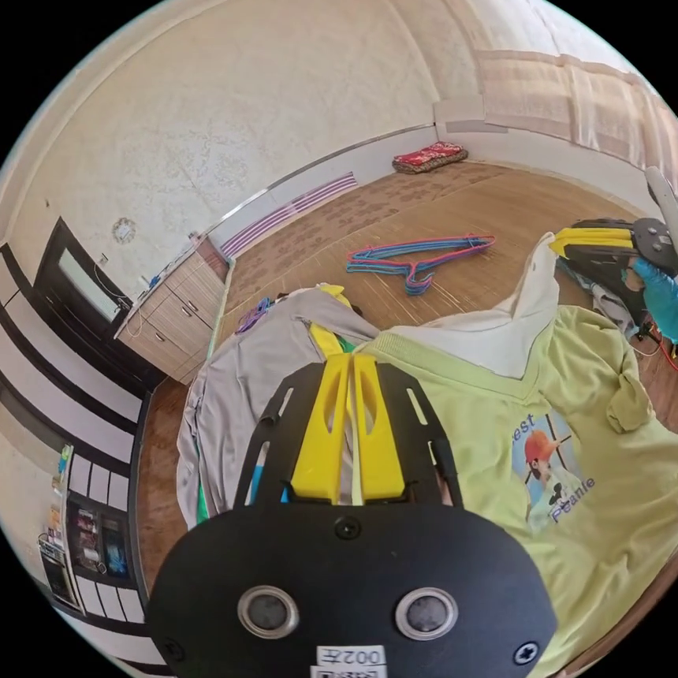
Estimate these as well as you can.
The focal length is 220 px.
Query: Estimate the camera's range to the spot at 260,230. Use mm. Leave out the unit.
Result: 1652
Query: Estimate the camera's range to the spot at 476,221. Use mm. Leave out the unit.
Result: 684
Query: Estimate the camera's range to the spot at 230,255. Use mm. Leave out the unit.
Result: 1698
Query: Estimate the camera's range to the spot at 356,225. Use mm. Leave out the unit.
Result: 1061
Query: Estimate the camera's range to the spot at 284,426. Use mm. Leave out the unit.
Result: 80
